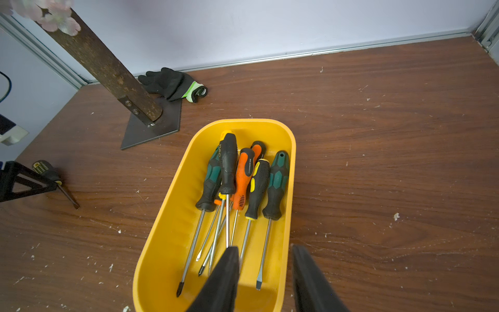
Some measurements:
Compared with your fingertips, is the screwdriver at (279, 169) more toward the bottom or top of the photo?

Top.

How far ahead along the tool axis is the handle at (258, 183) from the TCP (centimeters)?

15 cm.

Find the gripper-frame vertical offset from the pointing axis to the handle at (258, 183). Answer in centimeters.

6 cm down.

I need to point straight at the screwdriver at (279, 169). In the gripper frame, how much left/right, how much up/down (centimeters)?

3 cm right, then 5 cm down.

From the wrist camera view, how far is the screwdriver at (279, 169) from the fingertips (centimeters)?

18 cm.

